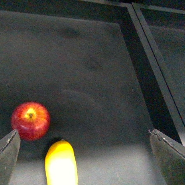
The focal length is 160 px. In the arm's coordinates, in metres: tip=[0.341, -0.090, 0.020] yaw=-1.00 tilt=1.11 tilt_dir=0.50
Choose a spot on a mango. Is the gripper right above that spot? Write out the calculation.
Mango: pixel (61, 167)
Where the gripper would land: (54, 176)
Gap right in the picture ~ 0.012 m
Gap up in the picture ~ 0.013 m
Picture right, in the arm's axes = (cos(yaw), sin(yaw)) = (cos(-1.00), sin(-1.00)) = (0.540, -0.841)
Picture up, in the arm's axes = (-sin(yaw), cos(yaw)) = (0.841, 0.540)
Move = gap right * picture right + gap up * picture up = 0.012 * (0.540, -0.841) + 0.013 * (0.841, 0.540) = (0.017, -0.003) m
Target = tip + move = (0.341, -0.090) + (0.017, -0.003) = (0.358, -0.093) m
Distance to move = sqrt(0.017**2 + (-0.003)**2) = 0.017 m
Lined up (within 0.02 m)? 0.017 < 0.02, so yes
